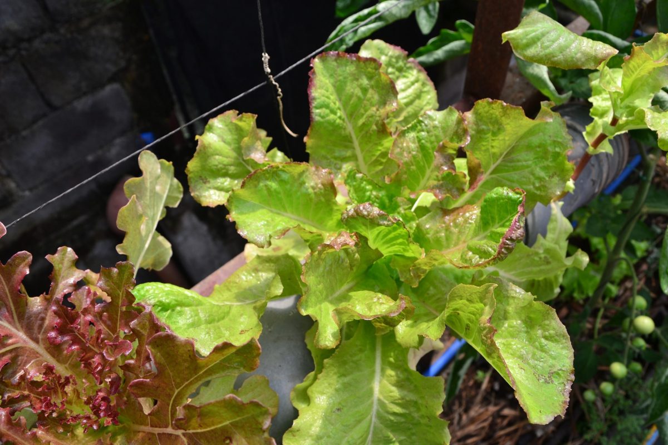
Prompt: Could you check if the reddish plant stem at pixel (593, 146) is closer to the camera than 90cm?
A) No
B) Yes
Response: B

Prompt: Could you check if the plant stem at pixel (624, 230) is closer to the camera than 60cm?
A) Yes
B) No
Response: B

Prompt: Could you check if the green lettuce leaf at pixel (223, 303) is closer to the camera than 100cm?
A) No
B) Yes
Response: B

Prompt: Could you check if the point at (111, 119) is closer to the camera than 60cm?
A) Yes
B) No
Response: B

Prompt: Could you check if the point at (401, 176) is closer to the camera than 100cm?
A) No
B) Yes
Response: B

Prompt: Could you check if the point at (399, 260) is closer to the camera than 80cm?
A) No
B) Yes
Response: B

